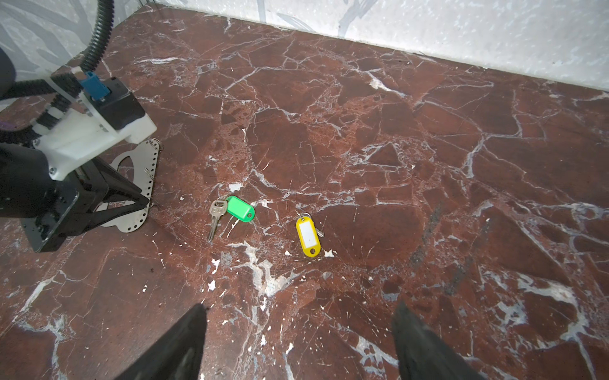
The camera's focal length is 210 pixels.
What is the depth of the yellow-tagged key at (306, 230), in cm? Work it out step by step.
Actual span: about 4.9 cm
Opposite edges: (303, 216), (314, 256)
Span in the image = sqrt((314 - 303)^2 + (256 - 216)^2) = 41 px
Depth = focal length * actual span / span in the image = 210 * 4.9 / 41 = 25.1 cm
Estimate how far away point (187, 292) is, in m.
0.252
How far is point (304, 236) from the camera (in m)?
0.267
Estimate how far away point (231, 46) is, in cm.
46.8
